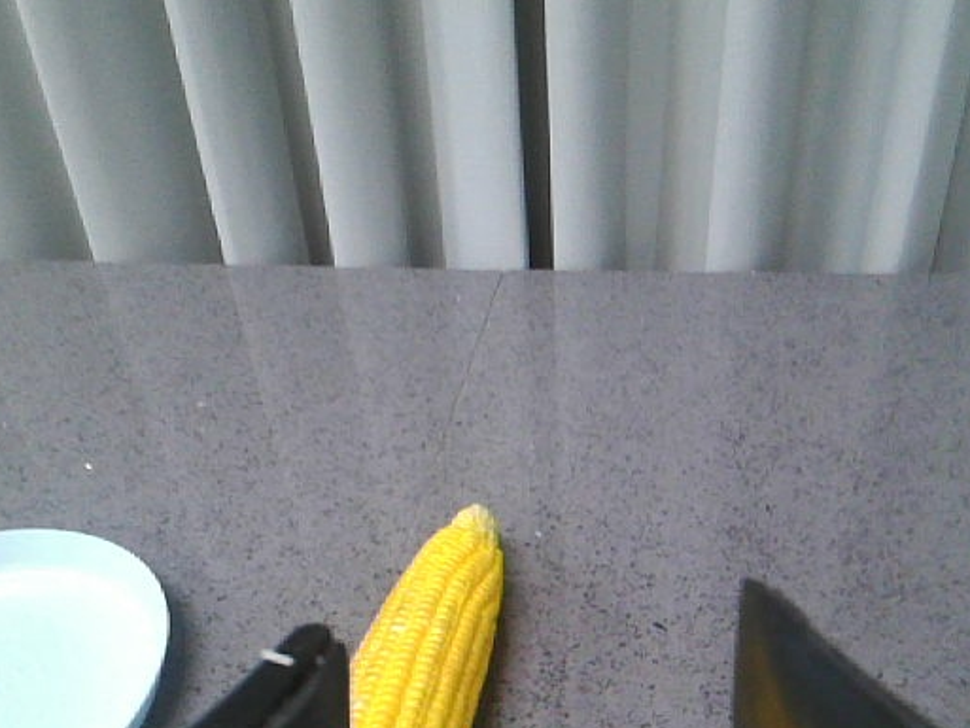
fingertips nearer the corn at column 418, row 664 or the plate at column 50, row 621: The corn
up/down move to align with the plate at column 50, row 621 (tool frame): Down 0.152 m
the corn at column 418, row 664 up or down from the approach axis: Down
